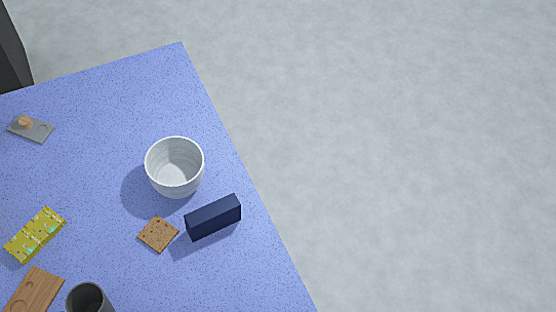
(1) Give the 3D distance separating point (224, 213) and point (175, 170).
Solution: 19 cm
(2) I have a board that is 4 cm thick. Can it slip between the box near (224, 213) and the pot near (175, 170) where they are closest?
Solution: Yes
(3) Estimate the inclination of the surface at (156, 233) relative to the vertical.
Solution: 90 degrees
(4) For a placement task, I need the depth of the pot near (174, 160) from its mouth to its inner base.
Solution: 8 cm
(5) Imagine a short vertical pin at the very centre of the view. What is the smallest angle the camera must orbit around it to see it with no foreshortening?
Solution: 57 degrees
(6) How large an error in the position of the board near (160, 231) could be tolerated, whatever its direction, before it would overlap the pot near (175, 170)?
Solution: 4 cm
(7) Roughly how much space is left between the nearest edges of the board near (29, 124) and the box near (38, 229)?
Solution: 17 cm
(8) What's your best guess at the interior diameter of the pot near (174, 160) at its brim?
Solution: 12 cm
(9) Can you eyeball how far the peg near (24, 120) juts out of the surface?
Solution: 2 cm
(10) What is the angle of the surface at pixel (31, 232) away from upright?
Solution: 90 degrees
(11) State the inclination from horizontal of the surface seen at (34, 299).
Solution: 0 degrees
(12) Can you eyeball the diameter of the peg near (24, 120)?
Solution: 3 cm
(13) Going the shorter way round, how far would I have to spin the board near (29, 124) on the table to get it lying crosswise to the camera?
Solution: 21 degrees
